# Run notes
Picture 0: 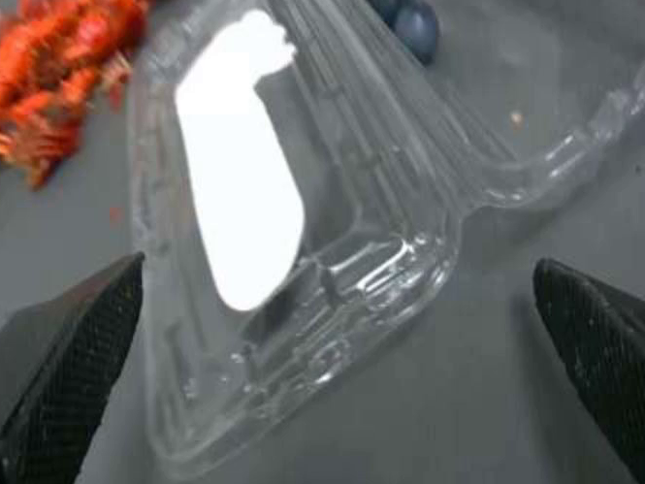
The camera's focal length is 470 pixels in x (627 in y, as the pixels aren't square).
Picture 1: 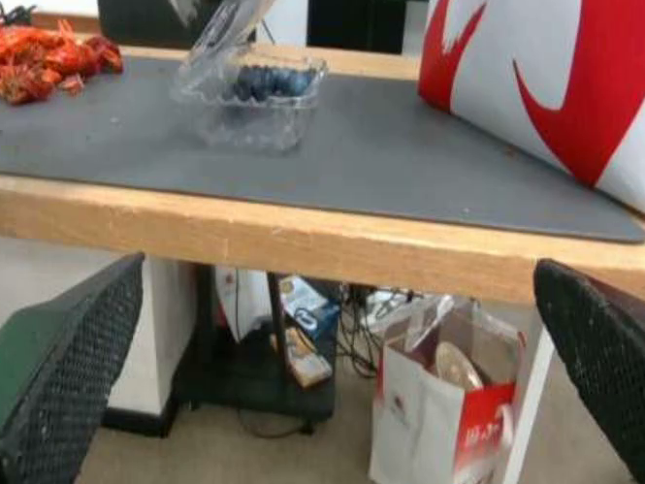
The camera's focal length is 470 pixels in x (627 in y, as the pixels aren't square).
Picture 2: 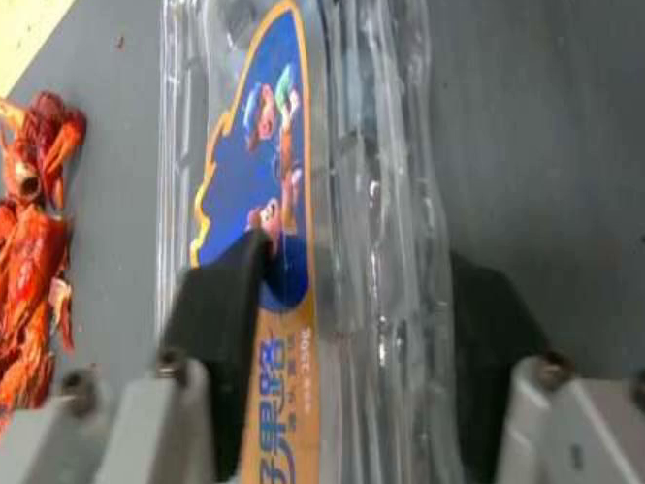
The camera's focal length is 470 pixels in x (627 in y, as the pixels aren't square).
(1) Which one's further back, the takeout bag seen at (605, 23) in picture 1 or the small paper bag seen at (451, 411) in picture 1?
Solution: The small paper bag.
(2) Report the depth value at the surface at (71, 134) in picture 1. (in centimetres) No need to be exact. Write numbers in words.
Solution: Thirty-four centimetres.
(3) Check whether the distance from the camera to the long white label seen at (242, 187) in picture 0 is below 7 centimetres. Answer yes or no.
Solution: No.
